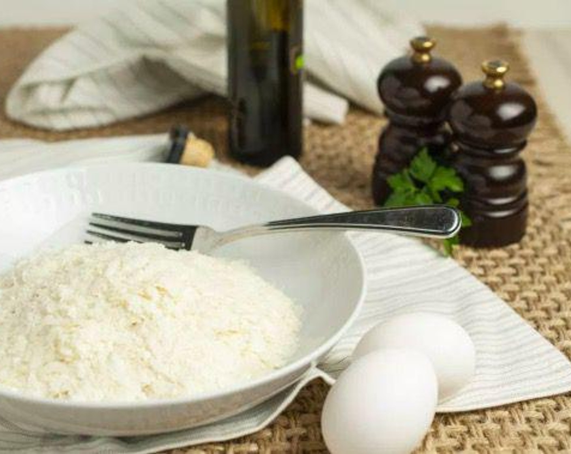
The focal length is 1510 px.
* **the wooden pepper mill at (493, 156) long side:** 10.5 centimetres.
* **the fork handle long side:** 11.8 centimetres.
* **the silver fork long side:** 19.2 centimetres.
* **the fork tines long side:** 5.2 centimetres.
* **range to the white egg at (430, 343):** 69.8 centimetres.
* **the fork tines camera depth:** 81.0 centimetres.
